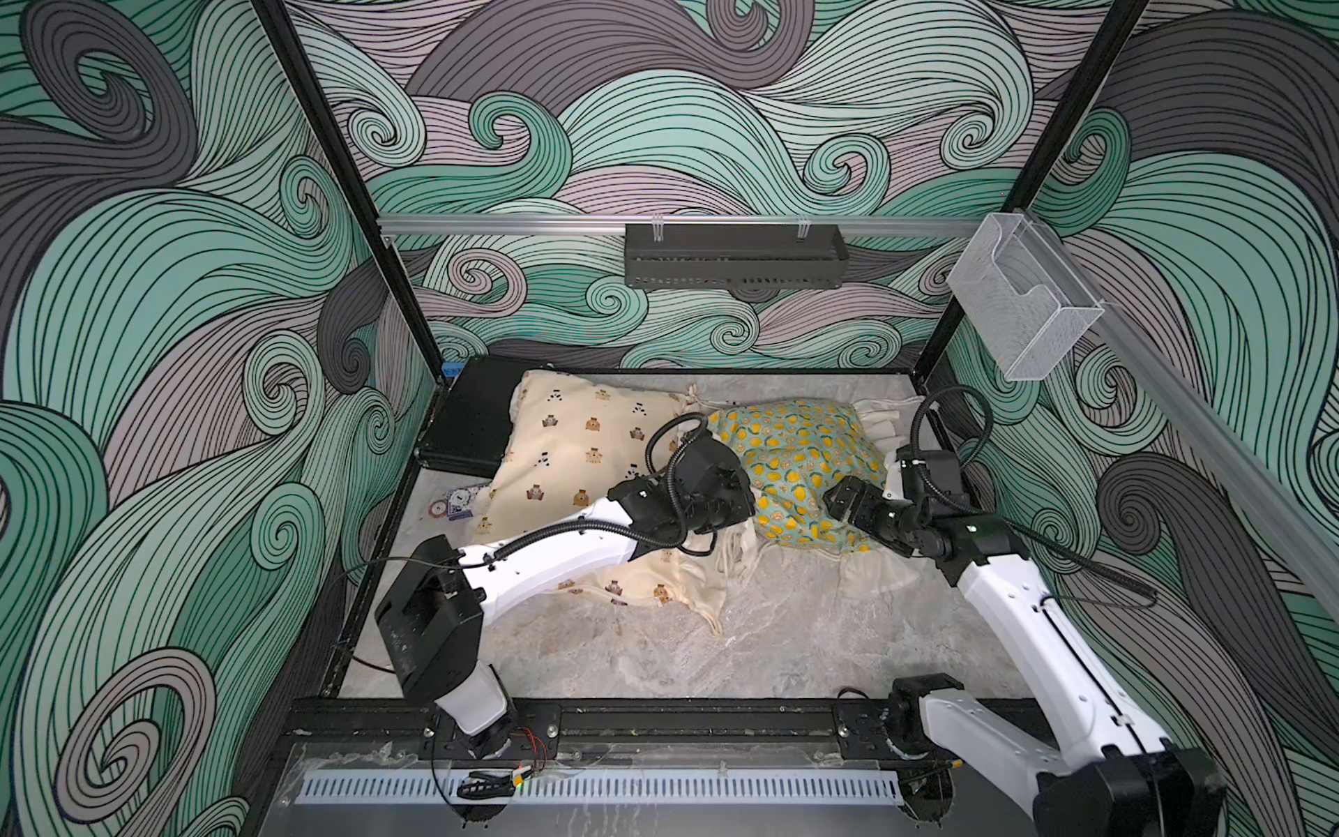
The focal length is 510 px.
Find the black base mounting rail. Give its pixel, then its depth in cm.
(596, 730), 76.2 cm
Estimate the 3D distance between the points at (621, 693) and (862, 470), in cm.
56.3
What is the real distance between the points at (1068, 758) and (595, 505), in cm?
46.7
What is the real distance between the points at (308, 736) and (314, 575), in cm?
23.3
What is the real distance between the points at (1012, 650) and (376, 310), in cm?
113.2
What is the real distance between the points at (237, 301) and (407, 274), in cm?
42.4
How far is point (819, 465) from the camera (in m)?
0.907
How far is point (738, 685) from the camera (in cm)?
79.4
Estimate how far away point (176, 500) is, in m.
0.595
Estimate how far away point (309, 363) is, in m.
0.823
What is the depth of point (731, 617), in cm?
86.2
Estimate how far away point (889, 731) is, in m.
0.725
